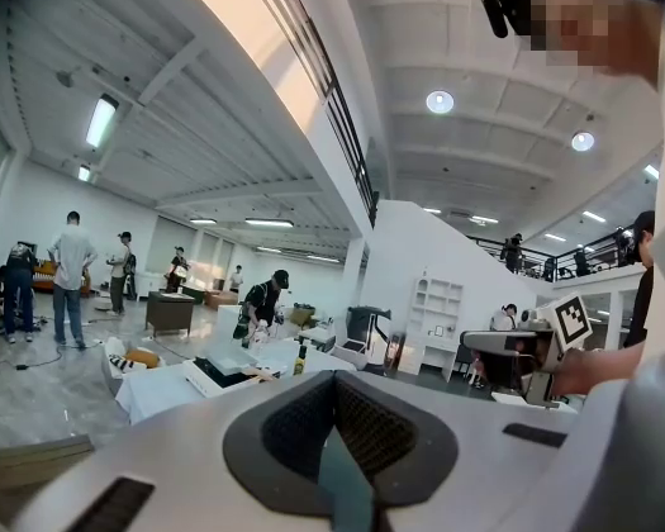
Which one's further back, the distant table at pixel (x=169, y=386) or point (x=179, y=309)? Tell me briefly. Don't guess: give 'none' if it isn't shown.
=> Point (x=179, y=309) sits farther back.
